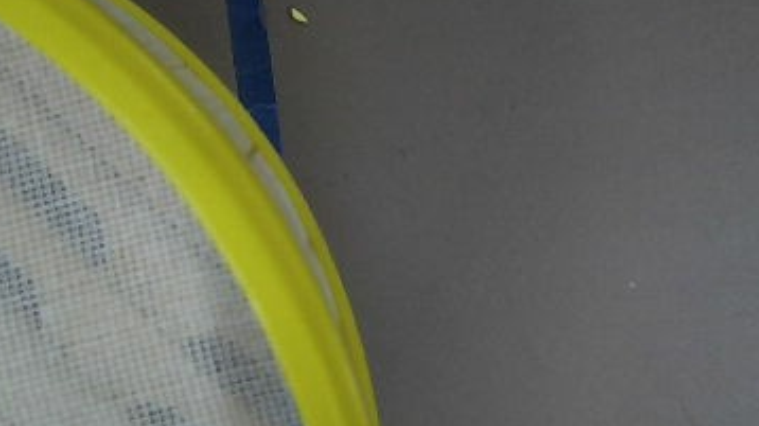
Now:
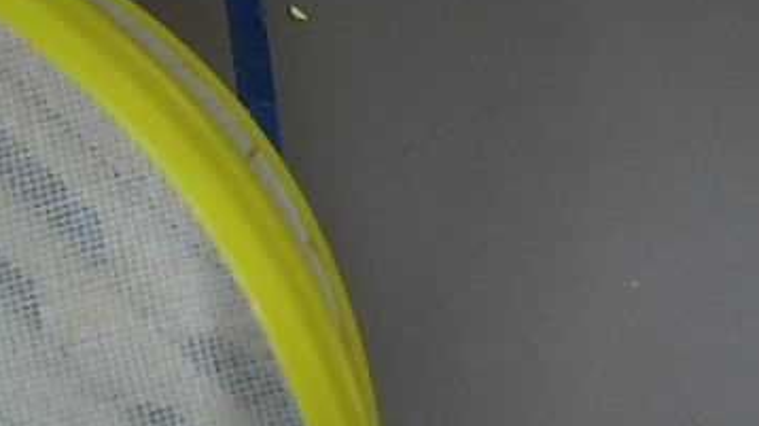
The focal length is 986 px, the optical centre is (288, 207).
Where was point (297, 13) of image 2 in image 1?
[298, 15]
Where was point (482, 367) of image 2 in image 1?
[481, 368]
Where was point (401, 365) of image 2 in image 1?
[401, 366]
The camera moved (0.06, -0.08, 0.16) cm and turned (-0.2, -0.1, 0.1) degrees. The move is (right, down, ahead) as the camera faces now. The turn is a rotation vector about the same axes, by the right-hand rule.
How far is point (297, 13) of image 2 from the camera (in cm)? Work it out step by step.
Same point in image 1: (298, 15)
Lens distortion: small
Corrected for the turn = (298, 15) rotated by (0.2, 0.1, -0.1) degrees = (299, 11)
Parallax in x = 299 - 297 = 2 px, too small to triangulate
Depth ≈ 26.4 cm
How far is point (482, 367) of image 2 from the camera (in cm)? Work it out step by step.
Same point in image 1: (481, 368)
Lens distortion: small
Corrected for the turn = (481, 368) rotated by (0.2, 0.1, -0.1) degrees = (483, 364)
Parallax in y = 364 - 367 = -3 px, too small to triangulate
Depth ≈ 28.4 cm
